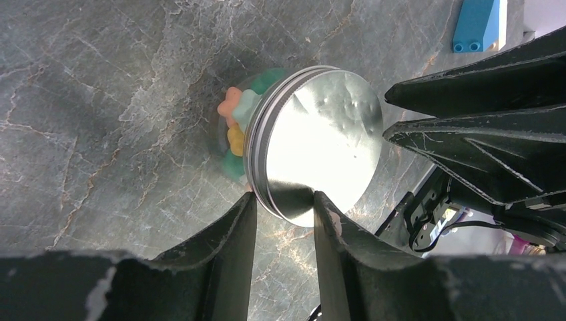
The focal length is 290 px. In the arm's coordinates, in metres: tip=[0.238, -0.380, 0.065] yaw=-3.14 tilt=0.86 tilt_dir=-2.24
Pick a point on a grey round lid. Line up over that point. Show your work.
Grey round lid: pixel (313, 144)
Where the gripper would land: (283, 197)
Error right in the image ~ 0.007 m
Error up in the image ~ 0.029 m
Image right, in the arm's axes = (cos(yaw), sin(yaw)) = (cos(-3.14), sin(-3.14)) = (-1.000, -0.002)
Image up, in the arm's axes = (-sin(yaw), cos(yaw)) = (0.002, -1.000)
Move = error right * image right + error up * image up = 0.007 * (-1.000, -0.002) + 0.029 * (0.002, -1.000) = (-0.007, -0.029) m
Goal = tip + move = (0.238, -0.380) + (-0.007, -0.029) = (0.231, -0.409) m
Distance to move = sqrt((-0.007)**2 + (-0.029)**2) = 0.030 m
Lined up before the move (within 0.02 m)? 0.030 >= 0.02, so no
